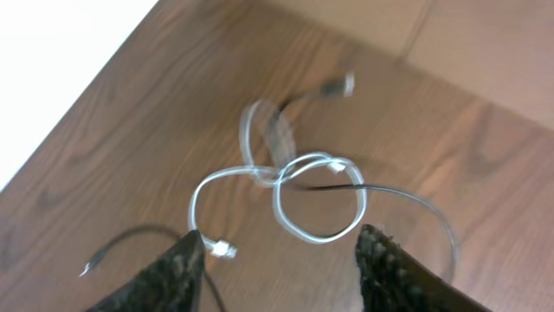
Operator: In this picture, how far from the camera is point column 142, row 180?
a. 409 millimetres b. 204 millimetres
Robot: a. 409 millimetres
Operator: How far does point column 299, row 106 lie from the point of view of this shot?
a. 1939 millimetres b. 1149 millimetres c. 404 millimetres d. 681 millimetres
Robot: c. 404 millimetres
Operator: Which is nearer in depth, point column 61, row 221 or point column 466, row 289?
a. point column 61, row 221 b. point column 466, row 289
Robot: b. point column 466, row 289
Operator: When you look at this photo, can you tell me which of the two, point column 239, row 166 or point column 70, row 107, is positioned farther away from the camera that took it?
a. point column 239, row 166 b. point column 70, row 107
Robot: b. point column 70, row 107
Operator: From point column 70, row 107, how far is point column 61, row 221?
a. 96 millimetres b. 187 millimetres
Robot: b. 187 millimetres
